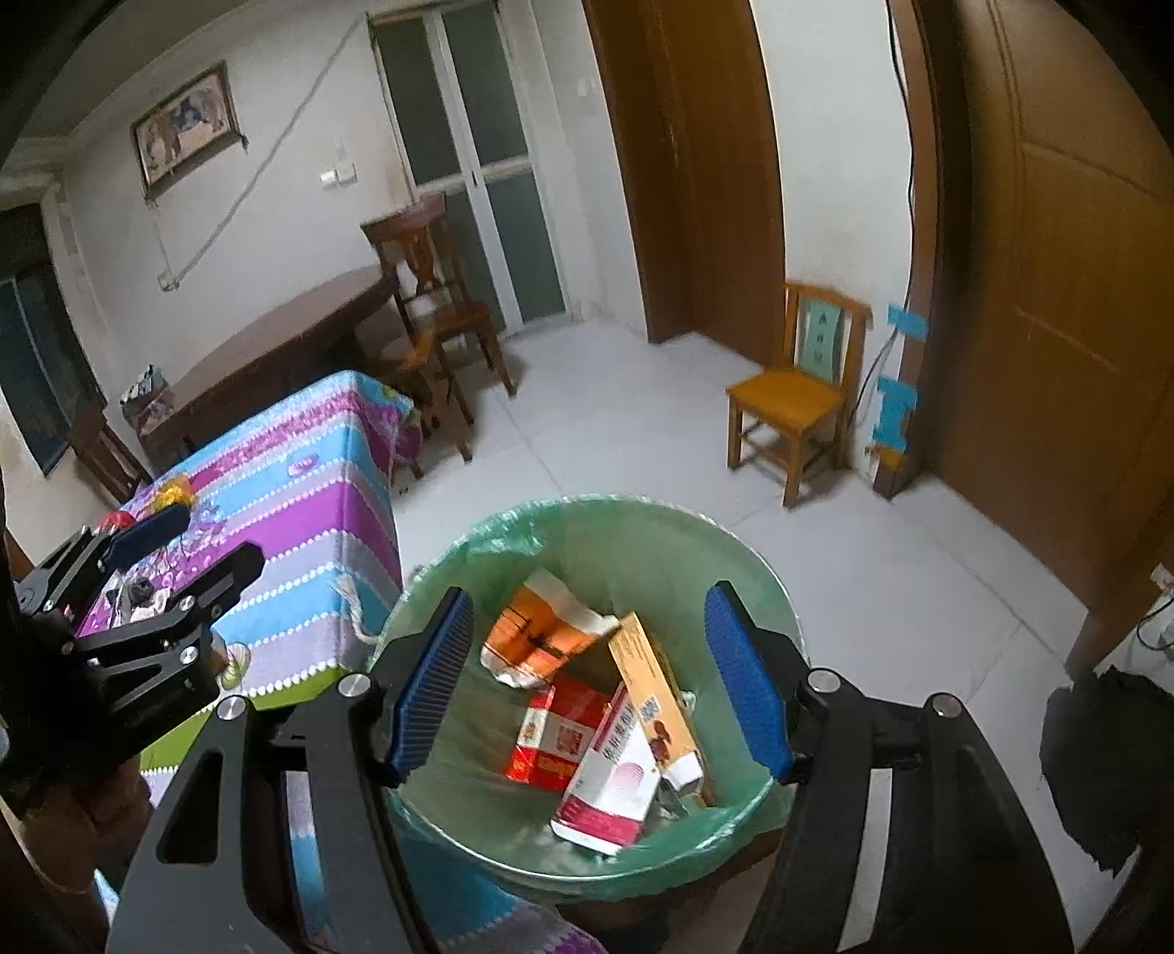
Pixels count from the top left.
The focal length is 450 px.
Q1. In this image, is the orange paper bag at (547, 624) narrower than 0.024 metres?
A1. no

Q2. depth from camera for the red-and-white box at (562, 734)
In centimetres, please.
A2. about 27.7 centimetres

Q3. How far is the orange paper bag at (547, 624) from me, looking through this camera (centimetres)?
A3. about 31.0 centimetres

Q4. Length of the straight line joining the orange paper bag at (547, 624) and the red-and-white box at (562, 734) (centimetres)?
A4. about 8.1 centimetres

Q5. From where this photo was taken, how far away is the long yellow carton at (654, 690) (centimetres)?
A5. about 25.9 centimetres

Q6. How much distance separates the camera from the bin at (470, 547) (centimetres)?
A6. about 29.4 centimetres

